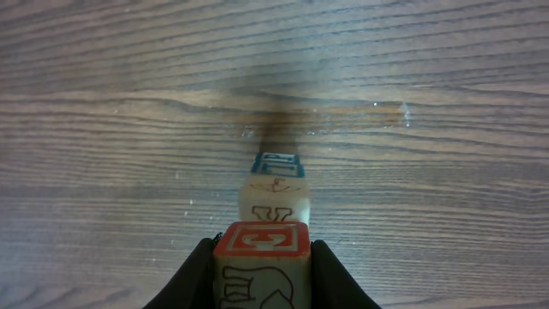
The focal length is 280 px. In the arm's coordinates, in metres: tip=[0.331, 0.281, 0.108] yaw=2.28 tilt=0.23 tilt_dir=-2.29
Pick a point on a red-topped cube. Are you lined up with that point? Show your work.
Red-topped cube: pixel (261, 239)
Going straight down, the gripper lands at: (271, 255)
Gap right in the picture ≈ -0.003 m
Gap up in the picture ≈ 0.008 m
Picture right, in the arm's axes = (cos(yaw), sin(yaw)) = (cos(2.28), sin(2.28)) = (-0.651, 0.759)
Picture up, in the arm's axes = (-sin(yaw), cos(yaw)) = (-0.759, -0.651)
Move = gap right × picture right + gap up × picture up = -0.003 × (-0.651, 0.759) + 0.008 × (-0.759, -0.651) = (-0.004, -0.007) m
Goal = tip + move = (0.331, 0.281) + (-0.004, -0.007) = (0.327, 0.274) m
Distance to move = √((-0.004)² + (-0.007)²) = 0.008 m
Lined up (within 0.02 m)? 0.008 < 0.02, so yes
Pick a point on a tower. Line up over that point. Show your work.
Tower: pixel (276, 185)
Going straight down, the gripper lands at: (271, 255)
Gap right in the picture ≈ 0.001 m
Gap up in the picture ≈ 0.012 m
Picture right, in the arm's axes = (cos(yaw), sin(yaw)) = (cos(2.28), sin(2.28)) = (-0.651, 0.759)
Picture up, in the arm's axes = (-sin(yaw), cos(yaw)) = (-0.759, -0.651)
Move = gap right × picture right + gap up × picture up = 0.001 × (-0.651, 0.759) + 0.012 × (-0.759, -0.651) = (-0.010, -0.007) m
Goal = tip + move = (0.331, 0.281) + (-0.010, -0.007) = (0.321, 0.274) m
Distance to move = √((-0.010)² + (-0.007)²) = 0.012 m
Lined up before moving (within 0.02 m)? 0.012 < 0.02, so yes
